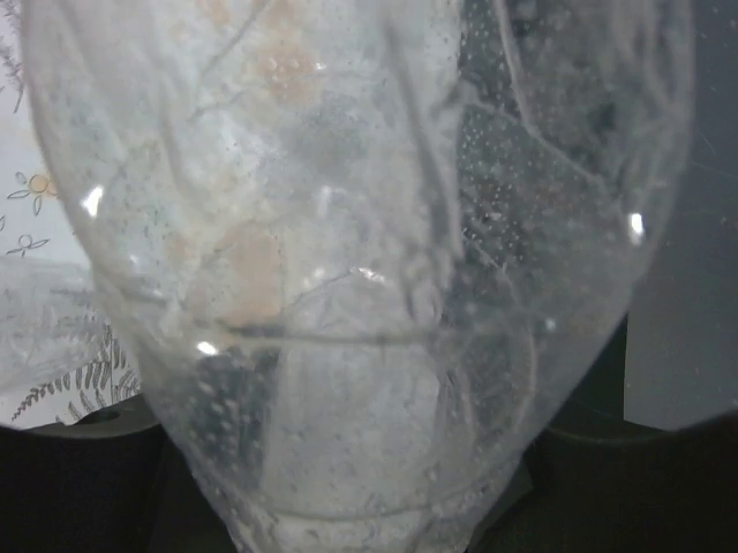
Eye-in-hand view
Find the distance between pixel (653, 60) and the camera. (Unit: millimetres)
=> about 303 mm
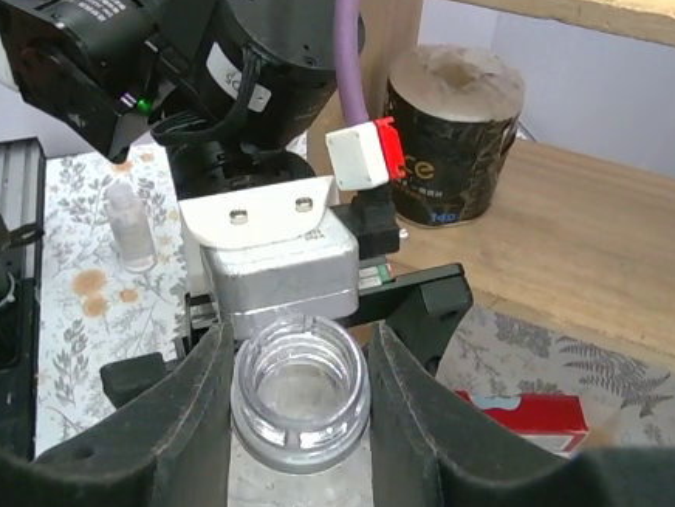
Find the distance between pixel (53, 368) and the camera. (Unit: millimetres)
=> about 626 mm
